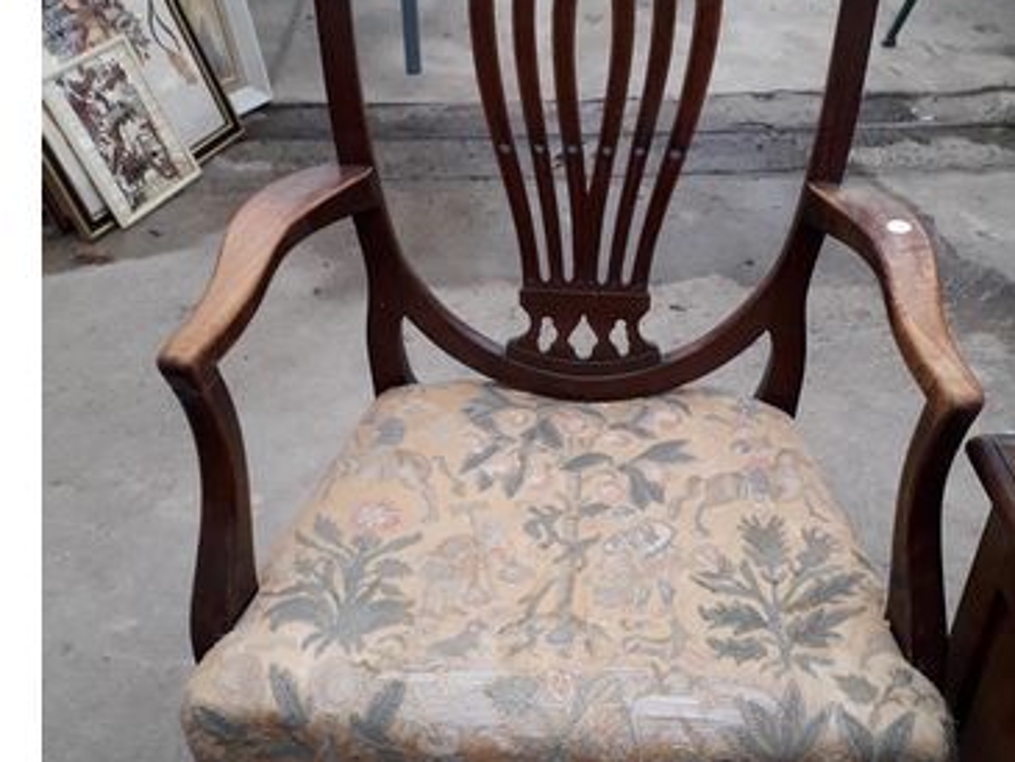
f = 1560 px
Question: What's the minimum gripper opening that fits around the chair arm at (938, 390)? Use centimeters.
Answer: About 4 cm.

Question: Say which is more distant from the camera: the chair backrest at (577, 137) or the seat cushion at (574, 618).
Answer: The chair backrest.

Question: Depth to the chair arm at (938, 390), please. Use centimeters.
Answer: About 113 cm.

